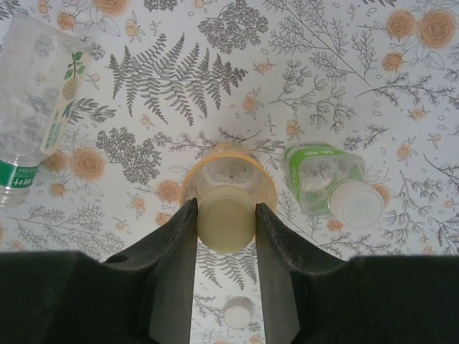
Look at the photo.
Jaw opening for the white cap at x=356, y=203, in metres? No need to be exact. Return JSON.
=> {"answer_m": 0.03}
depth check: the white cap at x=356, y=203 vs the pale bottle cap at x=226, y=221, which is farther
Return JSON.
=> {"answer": "white cap"}
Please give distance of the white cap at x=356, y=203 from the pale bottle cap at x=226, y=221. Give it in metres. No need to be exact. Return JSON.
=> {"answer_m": 0.10}
